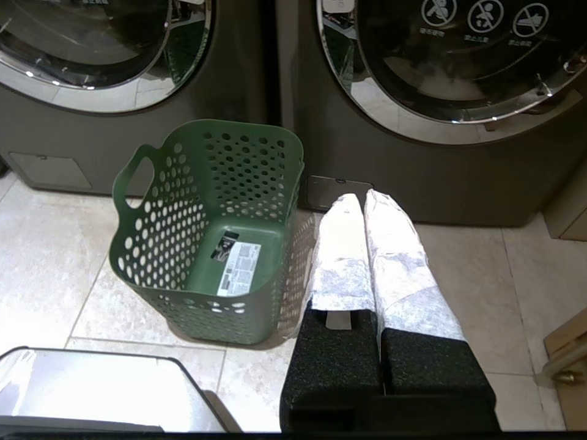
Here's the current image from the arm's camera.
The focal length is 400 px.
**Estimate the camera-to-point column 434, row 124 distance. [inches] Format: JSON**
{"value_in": 29.4}

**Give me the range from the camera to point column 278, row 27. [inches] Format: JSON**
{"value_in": 27.3}

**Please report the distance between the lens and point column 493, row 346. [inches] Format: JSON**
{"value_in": 33.3}

